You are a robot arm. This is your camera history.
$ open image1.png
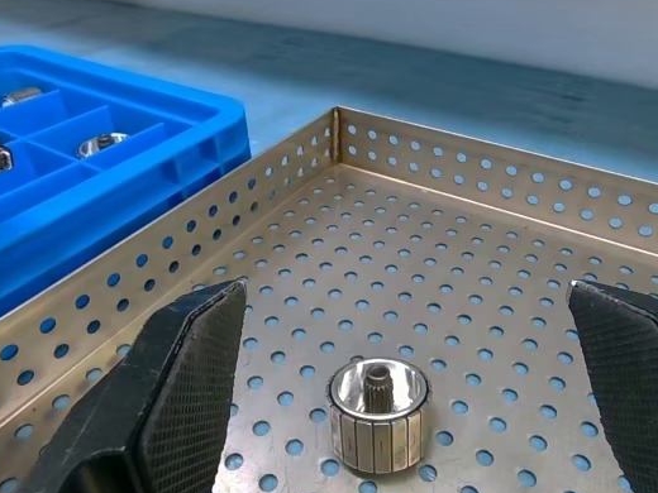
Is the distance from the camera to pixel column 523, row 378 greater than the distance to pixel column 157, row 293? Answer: no
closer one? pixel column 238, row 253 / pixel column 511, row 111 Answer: pixel column 238, row 253
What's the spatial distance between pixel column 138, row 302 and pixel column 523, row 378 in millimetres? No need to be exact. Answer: ~167 mm
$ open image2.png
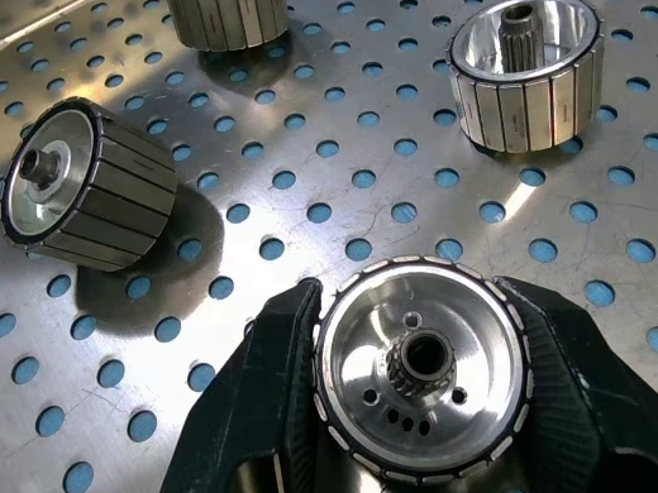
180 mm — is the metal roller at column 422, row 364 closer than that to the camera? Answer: yes
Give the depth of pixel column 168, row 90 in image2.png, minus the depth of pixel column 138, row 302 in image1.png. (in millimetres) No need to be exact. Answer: -62 mm
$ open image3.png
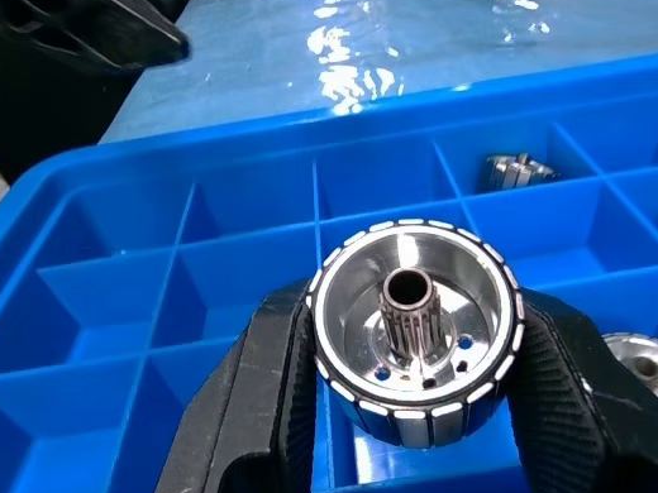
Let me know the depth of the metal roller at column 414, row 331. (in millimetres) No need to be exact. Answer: ~80 mm
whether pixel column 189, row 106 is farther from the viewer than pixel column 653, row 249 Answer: yes
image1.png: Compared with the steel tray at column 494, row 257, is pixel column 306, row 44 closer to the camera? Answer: no
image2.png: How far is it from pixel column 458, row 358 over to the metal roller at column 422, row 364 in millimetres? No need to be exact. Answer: ~7 mm
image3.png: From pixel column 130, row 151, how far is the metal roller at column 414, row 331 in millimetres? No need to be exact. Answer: ~166 mm
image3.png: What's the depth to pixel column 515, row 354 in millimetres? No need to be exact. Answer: ~78 mm
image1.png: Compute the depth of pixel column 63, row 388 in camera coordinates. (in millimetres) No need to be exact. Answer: ~199 mm
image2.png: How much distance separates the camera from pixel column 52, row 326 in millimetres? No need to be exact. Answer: ~121 mm
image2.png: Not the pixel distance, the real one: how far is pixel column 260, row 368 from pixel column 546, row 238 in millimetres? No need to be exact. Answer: ~74 mm
